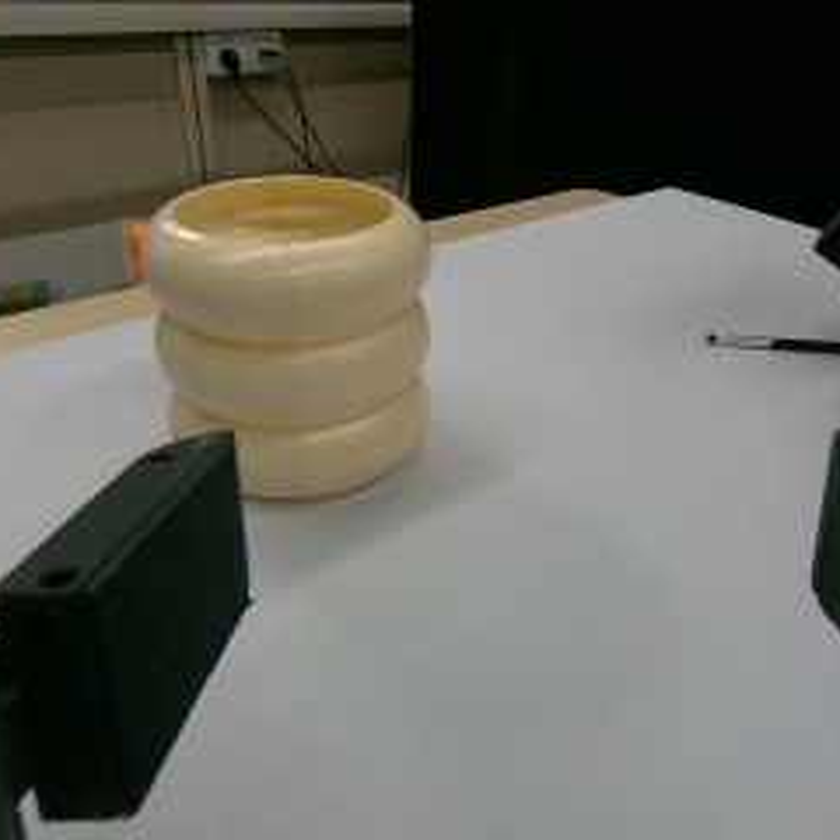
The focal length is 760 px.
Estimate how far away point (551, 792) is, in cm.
19.3
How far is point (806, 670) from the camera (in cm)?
23.0
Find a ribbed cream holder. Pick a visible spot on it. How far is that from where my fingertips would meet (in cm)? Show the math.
Where the fingertips would meet: pixel (536, 471), depth ≈ 11.4 cm
Ribbed cream holder: pixel (285, 253), depth ≈ 23.8 cm
Ahead = object depth - fingertip depth = 23.8 - 11.4 = 12.4 cm
Right of the fingertips ≈ -6.8 cm
Down from the fingertips ≈ -6.0 cm
Distance = √(ahead² + right² + down²) = √(12.4² + (-6.8)² + (-6.0)²) = 15.4 cm
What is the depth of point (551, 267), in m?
0.51
